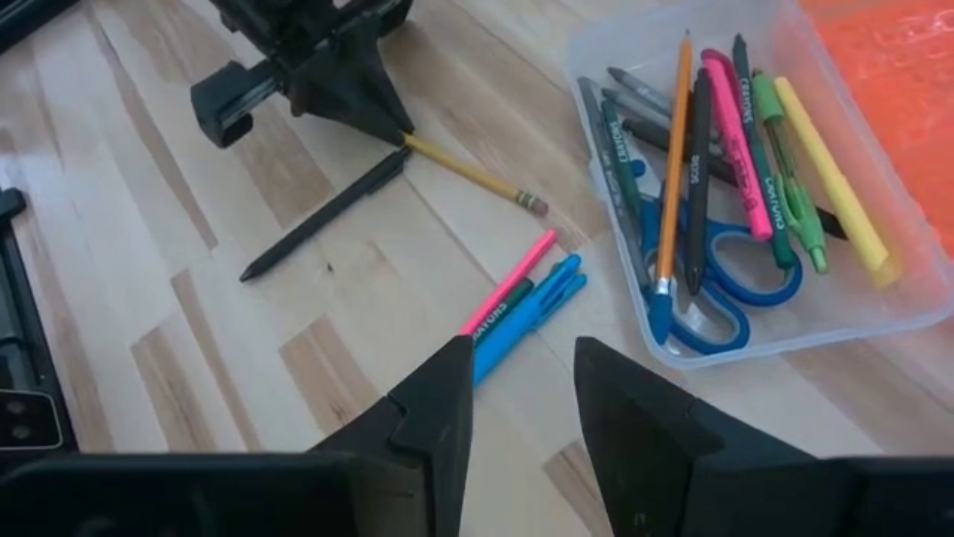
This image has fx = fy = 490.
Operator: am I lined up on the black pen at pixel (389, 169) to within 40 millimetres
Reply YES or NO.
Robot: NO
Operator: am I lined up on the pink pencil at pixel (544, 243) to within 20 millimetres
Reply YES or NO.
Robot: NO
Operator: How far must the fingertips go to be at the blue-handled scissors? No need to be exact. Spell it out.
Robot: one hundred eighty-six millimetres
